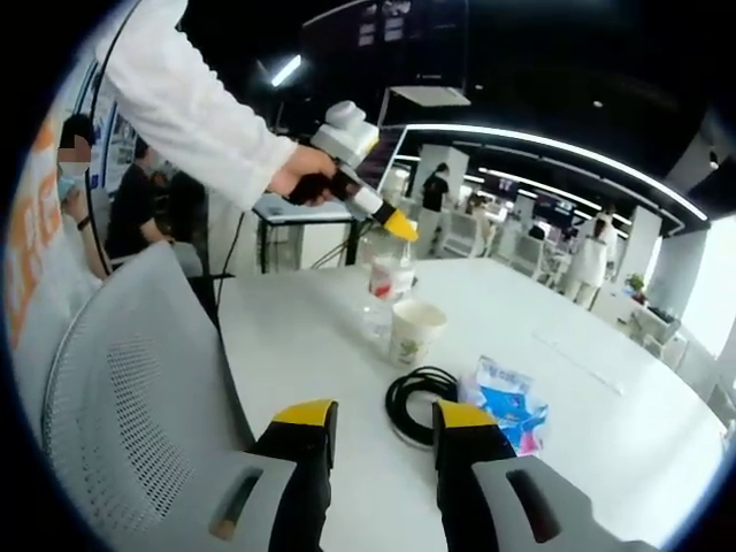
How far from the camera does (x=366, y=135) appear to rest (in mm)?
251

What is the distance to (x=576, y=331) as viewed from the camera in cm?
56.3

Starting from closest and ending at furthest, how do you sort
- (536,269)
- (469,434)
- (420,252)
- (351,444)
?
(469,434) → (351,444) → (536,269) → (420,252)

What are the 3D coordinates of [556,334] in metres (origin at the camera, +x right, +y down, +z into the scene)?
(0.474, 0.128, 0.521)

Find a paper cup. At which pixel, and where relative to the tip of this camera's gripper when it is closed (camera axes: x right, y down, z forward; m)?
[414, 331], offset (0.031, 0.000, 0.163)

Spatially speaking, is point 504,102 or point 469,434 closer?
point 469,434

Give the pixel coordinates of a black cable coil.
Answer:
[420,403]

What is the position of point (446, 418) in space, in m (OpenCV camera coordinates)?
(0.028, 0.056, 0.090)

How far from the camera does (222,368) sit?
0.818 ft

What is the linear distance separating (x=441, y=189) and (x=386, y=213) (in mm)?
3416

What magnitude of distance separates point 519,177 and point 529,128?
1.885m

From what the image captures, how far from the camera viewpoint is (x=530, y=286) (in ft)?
2.877

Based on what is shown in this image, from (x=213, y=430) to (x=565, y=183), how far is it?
6.250 metres

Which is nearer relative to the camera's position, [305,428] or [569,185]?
[305,428]

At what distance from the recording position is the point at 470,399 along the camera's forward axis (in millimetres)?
197

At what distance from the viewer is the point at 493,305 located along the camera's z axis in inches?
23.94

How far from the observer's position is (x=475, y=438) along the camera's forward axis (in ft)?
0.237

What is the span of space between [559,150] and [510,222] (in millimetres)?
2328

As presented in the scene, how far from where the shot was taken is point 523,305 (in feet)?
2.173
